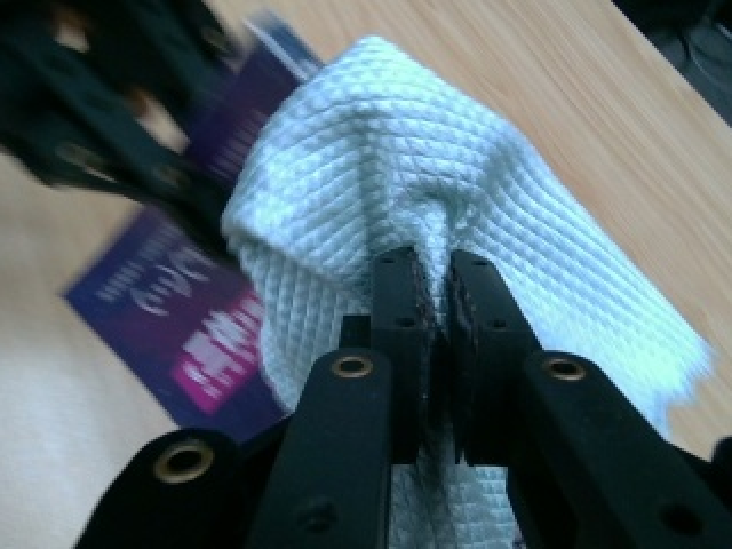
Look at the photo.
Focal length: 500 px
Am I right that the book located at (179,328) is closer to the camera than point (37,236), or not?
yes
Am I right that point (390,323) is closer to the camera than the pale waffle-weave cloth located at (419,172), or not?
yes
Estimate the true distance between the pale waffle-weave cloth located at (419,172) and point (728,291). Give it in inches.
13.2 in
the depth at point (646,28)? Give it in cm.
142.0 cm
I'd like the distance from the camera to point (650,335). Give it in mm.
129 mm
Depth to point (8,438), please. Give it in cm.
23.3 cm
